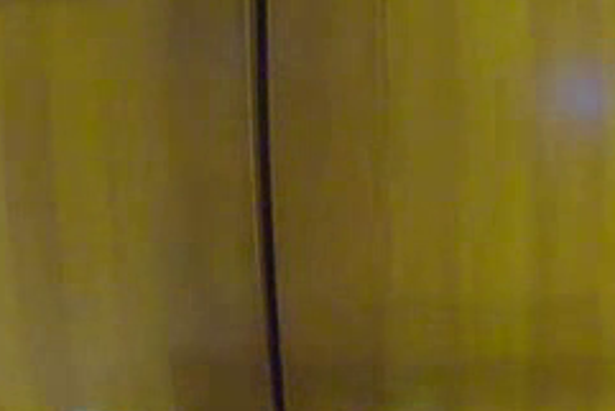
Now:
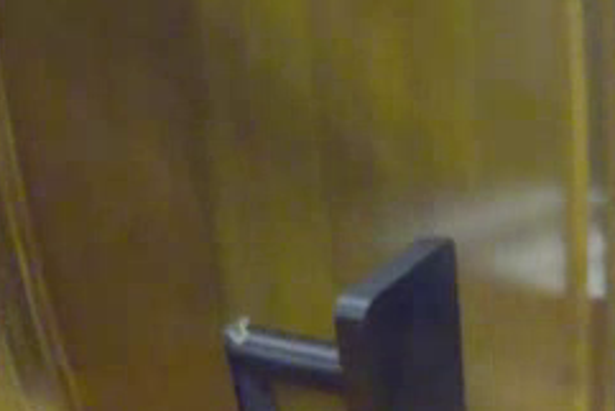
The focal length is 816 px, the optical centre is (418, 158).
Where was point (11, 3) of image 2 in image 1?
moved
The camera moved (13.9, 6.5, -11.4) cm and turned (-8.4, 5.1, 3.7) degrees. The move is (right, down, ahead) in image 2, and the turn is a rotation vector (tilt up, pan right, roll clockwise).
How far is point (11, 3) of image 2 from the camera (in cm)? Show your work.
Same point in image 1: it moved, so can't triangulate
Depth: about 10.9 cm
